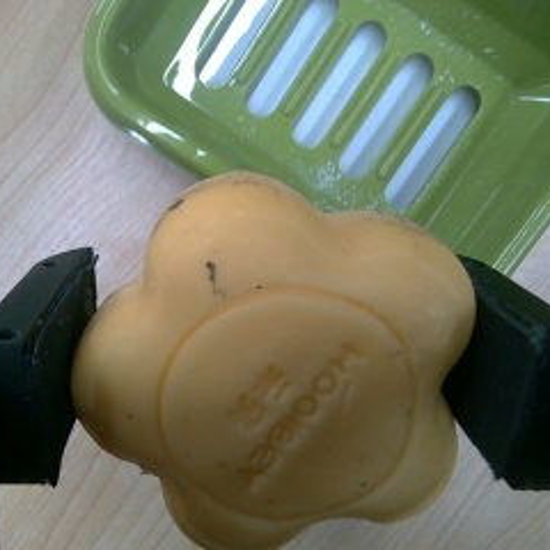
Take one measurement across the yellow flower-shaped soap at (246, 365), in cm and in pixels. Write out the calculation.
Real size ~ 5.3 cm
Opposite edges: (95, 318), (452, 429)
Size in pixels = sqrt((452 - 95)**2 + (429 - 318)**2) = 374 px
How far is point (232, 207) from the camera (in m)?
0.06
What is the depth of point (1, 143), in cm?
16.5
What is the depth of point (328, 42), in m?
0.15
